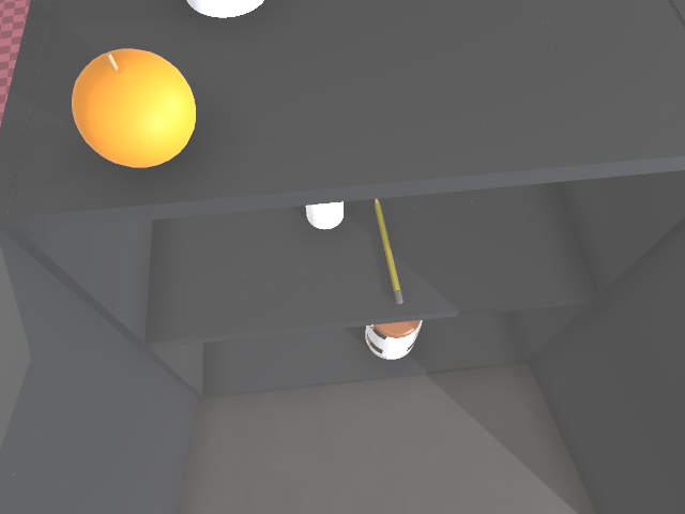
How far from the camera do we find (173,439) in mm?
675

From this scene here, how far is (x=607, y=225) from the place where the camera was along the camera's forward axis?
1.722 ft

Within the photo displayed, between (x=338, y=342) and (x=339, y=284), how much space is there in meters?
0.247

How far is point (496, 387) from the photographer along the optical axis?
77.9 cm

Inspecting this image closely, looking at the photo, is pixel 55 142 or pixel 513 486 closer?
pixel 55 142

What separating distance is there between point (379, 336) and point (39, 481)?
0.423 meters

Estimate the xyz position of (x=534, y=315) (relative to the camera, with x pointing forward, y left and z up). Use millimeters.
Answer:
(728, -266, -81)

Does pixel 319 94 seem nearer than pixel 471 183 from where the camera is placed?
No

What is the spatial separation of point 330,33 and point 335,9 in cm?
2.7

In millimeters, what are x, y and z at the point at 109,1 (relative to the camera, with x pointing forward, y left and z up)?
(407, 180, 197)

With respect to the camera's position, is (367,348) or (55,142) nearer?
(55,142)

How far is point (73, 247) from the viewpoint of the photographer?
0.401m

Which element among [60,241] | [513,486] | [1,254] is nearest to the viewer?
[1,254]

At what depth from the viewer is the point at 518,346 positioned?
0.789 m

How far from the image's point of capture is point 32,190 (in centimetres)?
32.8

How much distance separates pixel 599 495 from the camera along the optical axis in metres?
0.677

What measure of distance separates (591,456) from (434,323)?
0.885ft

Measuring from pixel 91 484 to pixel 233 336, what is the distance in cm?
18.1

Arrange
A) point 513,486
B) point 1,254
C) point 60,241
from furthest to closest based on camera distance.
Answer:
1. point 513,486
2. point 60,241
3. point 1,254

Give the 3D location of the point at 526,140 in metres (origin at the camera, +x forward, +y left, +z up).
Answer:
(0.344, -0.120, 0.076)

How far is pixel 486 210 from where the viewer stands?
60.9cm

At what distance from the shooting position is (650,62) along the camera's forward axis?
37.6 cm

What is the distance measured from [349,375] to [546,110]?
512 millimetres
